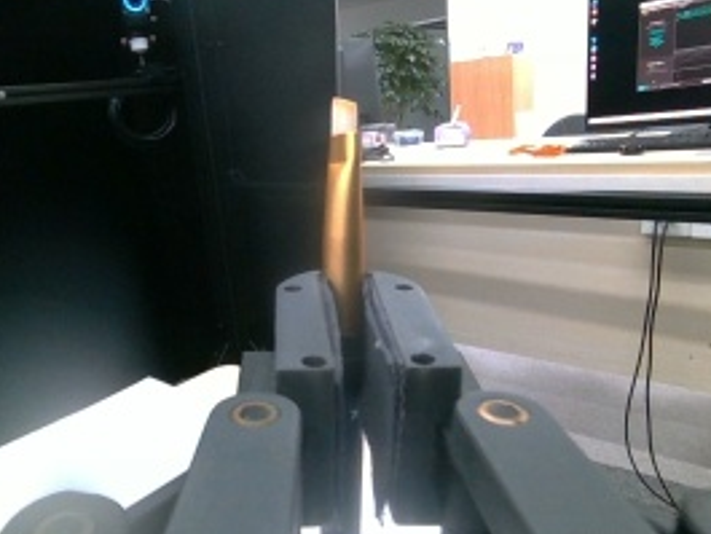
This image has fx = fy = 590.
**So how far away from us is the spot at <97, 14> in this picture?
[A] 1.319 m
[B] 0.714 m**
A

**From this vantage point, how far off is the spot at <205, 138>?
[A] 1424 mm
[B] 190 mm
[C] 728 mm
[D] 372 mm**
A

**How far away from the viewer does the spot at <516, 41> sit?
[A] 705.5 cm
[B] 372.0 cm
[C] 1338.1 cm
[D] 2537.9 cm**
B

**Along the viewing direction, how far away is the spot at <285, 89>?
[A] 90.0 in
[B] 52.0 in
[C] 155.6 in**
B

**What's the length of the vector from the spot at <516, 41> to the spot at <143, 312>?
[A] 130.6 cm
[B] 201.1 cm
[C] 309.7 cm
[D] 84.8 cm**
C

